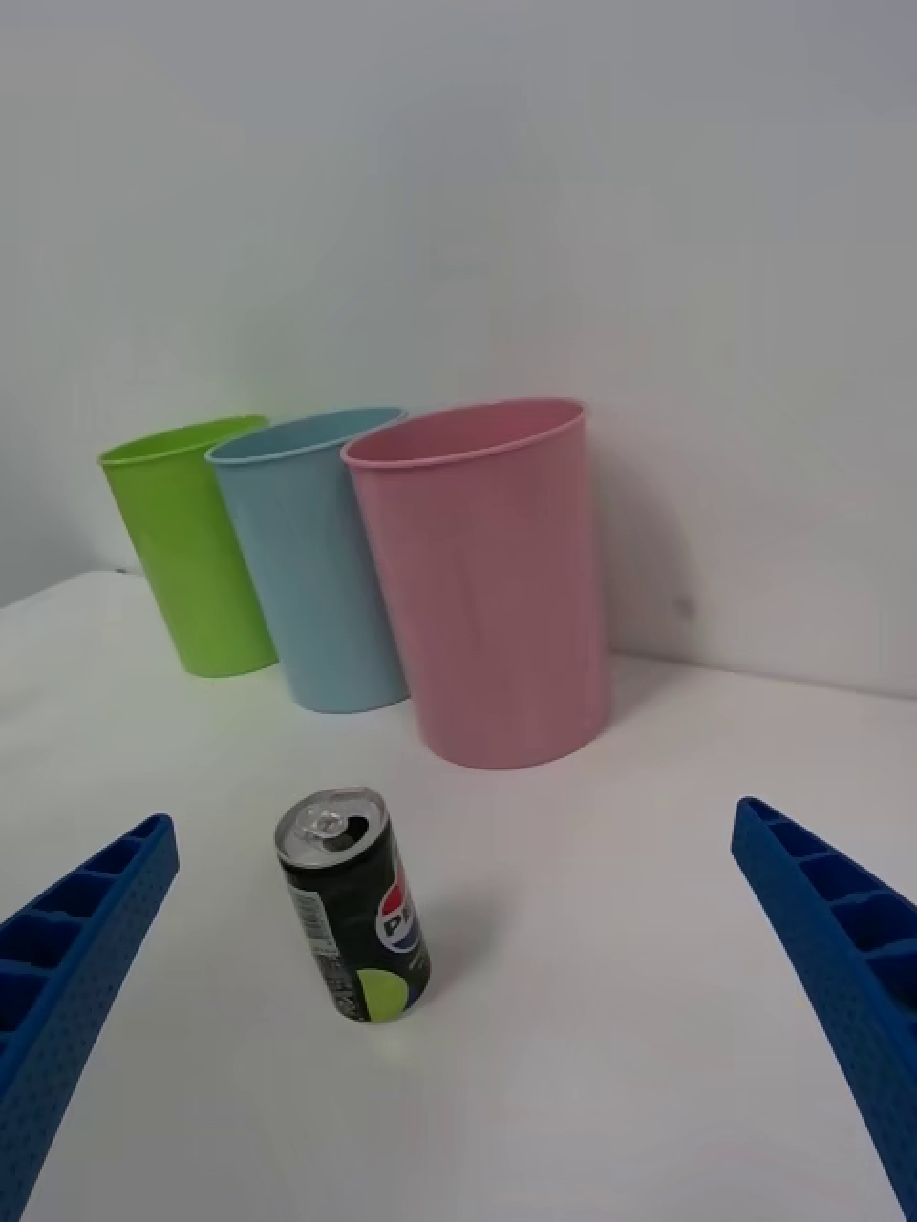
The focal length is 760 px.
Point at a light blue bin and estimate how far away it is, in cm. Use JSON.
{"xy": [295, 510], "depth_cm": 55.1}
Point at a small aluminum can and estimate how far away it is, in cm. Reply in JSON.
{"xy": [342, 867], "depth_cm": 32.1}
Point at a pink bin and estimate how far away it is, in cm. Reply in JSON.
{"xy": [482, 548], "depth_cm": 45.2}
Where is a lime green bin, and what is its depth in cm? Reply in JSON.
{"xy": [176, 516], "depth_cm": 66.3}
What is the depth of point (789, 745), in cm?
48.9
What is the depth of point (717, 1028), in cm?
32.6
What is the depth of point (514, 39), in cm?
47.8
